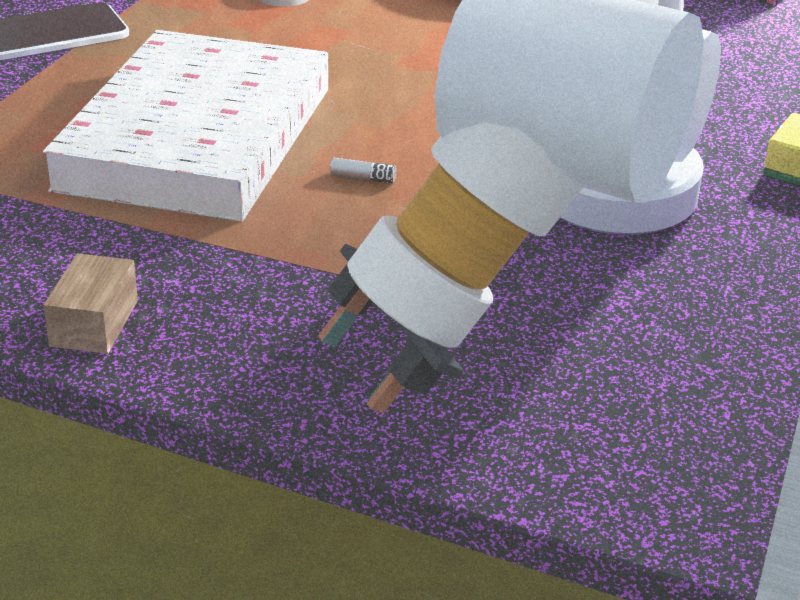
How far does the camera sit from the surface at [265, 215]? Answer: 1.087 m.
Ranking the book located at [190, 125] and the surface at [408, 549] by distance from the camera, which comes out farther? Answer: The surface at [408, 549].
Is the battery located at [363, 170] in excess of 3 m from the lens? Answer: No.
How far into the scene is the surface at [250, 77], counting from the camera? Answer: 1.199 m.
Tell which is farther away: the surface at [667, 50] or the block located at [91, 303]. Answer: The block located at [91, 303].
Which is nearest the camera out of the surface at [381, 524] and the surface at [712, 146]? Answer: The surface at [712, 146].
